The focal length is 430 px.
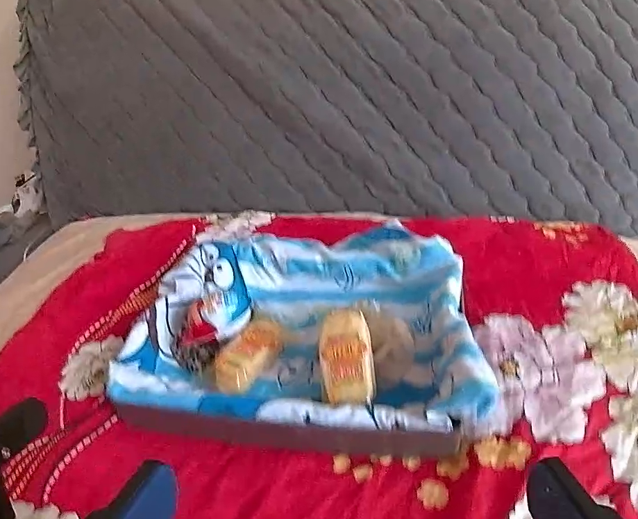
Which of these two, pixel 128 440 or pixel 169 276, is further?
pixel 169 276

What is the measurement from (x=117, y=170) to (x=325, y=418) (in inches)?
26.38

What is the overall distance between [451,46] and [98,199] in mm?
697

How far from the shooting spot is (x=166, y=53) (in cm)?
65.1

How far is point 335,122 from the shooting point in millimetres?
654

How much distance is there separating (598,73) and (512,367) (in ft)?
1.716

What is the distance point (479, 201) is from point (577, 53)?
309 millimetres

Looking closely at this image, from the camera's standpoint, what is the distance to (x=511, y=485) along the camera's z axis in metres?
0.240

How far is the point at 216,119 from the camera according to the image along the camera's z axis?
686 millimetres

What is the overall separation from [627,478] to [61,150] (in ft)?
3.324

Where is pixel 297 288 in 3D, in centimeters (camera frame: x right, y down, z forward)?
(-2.5, 3.3, 49.2)

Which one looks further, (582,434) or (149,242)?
(149,242)

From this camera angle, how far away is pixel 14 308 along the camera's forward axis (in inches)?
21.13

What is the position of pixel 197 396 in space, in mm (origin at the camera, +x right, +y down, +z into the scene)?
(-97, 104, 314)

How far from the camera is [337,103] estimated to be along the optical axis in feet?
2.110

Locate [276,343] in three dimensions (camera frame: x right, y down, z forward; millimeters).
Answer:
(-40, 78, 393)

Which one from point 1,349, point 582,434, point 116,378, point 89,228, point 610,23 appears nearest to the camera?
point 582,434

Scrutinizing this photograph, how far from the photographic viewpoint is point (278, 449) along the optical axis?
314 millimetres

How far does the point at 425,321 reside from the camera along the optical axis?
0.414 meters

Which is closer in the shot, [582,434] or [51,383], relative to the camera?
[582,434]

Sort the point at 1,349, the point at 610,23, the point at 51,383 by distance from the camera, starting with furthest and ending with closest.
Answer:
1. the point at 610,23
2. the point at 1,349
3. the point at 51,383

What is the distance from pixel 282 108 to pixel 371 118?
0.468ft

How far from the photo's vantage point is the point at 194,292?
1.481 feet
